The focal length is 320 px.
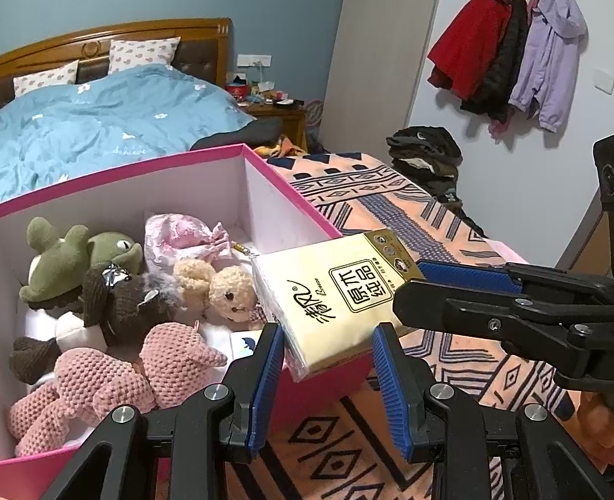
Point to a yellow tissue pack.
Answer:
[343, 300]

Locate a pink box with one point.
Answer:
(121, 181)

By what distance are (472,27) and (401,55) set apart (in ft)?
2.010

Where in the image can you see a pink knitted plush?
(131, 367)

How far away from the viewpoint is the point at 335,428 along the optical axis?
212 mm

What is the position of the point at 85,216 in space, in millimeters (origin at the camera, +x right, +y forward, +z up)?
(-215, 252, 32)

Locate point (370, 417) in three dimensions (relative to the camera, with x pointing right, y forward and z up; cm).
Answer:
(4.8, 22.2, -13.1)

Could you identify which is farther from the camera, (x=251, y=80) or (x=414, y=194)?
(x=251, y=80)

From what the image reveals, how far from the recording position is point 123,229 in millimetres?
286

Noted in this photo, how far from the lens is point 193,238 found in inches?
11.54

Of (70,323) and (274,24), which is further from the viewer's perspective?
(274,24)

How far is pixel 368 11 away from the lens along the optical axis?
168.0 cm

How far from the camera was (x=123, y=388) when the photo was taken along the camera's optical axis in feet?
0.472

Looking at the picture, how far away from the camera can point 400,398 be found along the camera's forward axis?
74 mm

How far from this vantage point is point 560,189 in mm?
1051

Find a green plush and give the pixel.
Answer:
(69, 258)

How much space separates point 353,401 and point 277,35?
2294 mm

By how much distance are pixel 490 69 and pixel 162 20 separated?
1804mm

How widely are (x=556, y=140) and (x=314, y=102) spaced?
1811 millimetres

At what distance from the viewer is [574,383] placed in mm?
64

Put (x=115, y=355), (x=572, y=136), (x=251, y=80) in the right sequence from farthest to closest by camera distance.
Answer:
1. (x=251, y=80)
2. (x=572, y=136)
3. (x=115, y=355)

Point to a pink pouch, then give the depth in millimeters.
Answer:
(183, 238), 290 millimeters

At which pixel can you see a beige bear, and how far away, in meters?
(224,289), 0.242 meters
